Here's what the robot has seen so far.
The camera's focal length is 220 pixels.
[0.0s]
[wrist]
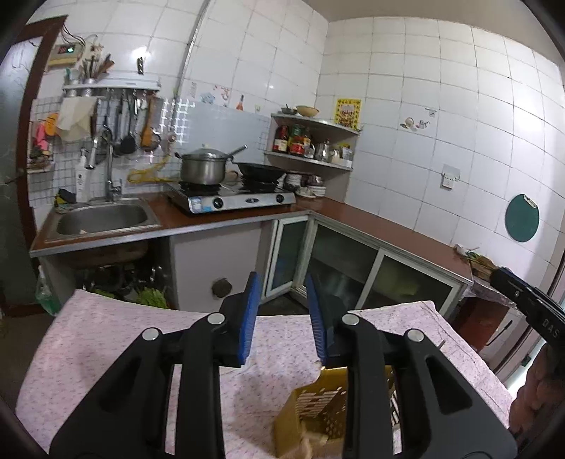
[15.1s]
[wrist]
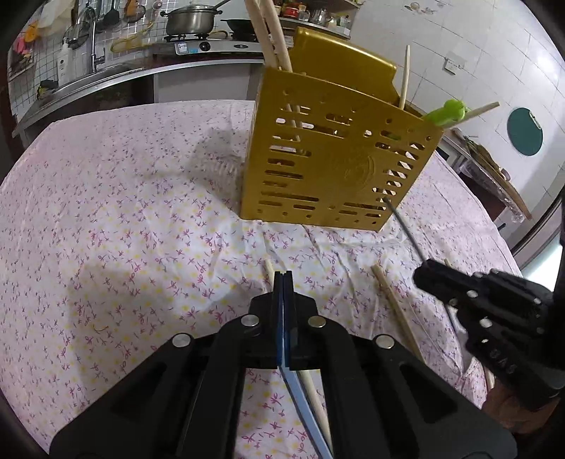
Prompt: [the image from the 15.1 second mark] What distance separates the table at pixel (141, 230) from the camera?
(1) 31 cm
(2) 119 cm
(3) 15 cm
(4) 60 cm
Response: 3

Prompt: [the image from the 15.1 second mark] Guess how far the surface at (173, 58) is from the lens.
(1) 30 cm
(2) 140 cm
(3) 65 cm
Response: 3

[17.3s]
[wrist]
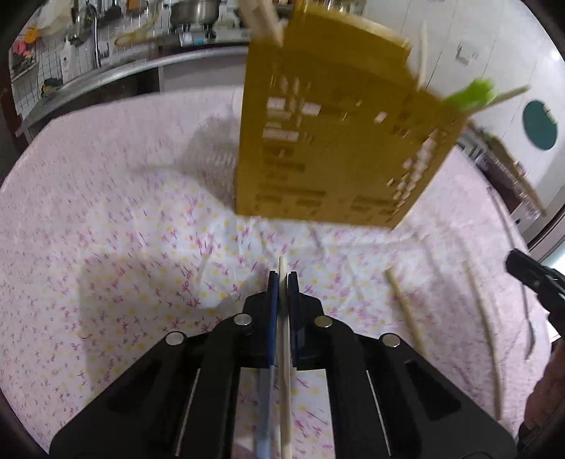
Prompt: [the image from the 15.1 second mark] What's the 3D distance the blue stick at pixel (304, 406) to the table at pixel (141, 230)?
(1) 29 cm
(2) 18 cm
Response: 2

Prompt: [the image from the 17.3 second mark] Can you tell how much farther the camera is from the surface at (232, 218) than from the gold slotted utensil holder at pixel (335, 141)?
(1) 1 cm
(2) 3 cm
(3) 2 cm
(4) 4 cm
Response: 4

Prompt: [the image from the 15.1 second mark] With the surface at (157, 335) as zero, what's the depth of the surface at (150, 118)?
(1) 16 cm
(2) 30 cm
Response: 1

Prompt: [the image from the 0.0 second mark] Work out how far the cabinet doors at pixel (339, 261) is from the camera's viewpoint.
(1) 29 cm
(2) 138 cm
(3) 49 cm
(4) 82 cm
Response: 2

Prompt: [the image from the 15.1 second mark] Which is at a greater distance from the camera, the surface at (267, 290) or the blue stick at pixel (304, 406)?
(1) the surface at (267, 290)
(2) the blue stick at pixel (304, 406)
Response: 1

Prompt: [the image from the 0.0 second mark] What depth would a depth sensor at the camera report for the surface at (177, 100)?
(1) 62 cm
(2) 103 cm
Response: 2

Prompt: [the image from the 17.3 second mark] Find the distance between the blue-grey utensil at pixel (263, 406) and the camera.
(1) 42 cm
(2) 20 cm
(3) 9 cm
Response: 3

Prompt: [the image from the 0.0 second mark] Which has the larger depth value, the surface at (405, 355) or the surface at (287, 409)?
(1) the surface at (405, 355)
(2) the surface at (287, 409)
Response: 2

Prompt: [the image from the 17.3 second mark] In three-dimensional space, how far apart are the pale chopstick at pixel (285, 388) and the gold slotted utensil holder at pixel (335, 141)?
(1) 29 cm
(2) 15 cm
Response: 2

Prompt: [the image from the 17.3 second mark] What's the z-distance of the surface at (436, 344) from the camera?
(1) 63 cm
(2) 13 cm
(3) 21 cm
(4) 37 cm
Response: 2

